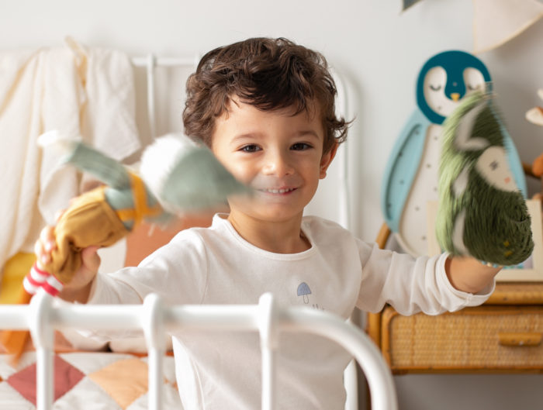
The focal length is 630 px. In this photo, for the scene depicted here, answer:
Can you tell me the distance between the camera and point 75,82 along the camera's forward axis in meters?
1.73

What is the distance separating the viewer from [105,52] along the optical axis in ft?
5.86

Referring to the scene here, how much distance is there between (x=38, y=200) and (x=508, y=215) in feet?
4.32

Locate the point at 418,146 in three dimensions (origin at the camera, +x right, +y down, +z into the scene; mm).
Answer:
(417, -165, 1779)

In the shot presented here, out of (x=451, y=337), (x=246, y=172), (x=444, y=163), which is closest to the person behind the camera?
(x=444, y=163)

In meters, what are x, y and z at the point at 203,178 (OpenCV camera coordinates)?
(-0.06, -0.02, 0.54)

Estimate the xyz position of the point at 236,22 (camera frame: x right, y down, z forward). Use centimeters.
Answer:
(-11, -55, 187)

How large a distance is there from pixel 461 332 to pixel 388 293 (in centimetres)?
62

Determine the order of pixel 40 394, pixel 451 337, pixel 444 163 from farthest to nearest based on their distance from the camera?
pixel 451 337
pixel 444 163
pixel 40 394

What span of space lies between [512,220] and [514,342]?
88 centimetres

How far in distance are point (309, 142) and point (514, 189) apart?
0.28 meters

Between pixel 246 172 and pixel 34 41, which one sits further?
pixel 34 41

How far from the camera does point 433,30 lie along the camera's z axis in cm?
188

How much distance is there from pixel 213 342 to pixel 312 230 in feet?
0.89

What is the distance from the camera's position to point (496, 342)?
4.92ft

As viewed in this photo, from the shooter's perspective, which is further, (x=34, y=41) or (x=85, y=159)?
(x=34, y=41)

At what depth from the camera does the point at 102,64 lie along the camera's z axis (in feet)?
5.80

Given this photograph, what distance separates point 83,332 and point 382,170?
138 centimetres

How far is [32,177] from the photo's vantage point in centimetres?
167

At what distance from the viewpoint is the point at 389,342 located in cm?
151

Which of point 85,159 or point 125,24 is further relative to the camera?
point 125,24

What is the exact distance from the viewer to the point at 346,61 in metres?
1.88

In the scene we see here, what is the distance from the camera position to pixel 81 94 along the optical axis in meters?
1.73
